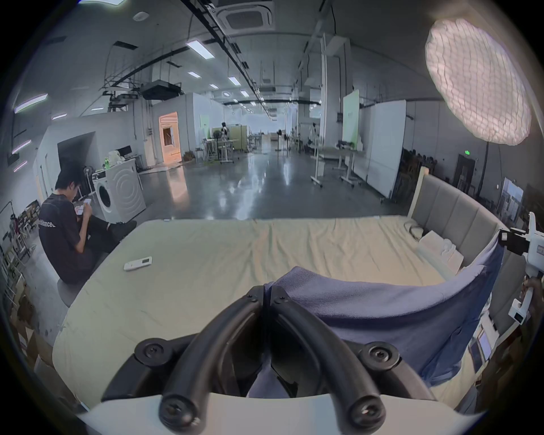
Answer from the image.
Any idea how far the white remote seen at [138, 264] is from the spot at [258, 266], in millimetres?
567 millimetres
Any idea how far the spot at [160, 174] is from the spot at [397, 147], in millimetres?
6404 millimetres
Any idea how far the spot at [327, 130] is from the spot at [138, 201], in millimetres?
5815 millimetres
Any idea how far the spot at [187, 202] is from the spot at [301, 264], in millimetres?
2410 millimetres
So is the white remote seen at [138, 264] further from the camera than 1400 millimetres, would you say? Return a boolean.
false
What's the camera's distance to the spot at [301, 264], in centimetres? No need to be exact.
62 centimetres
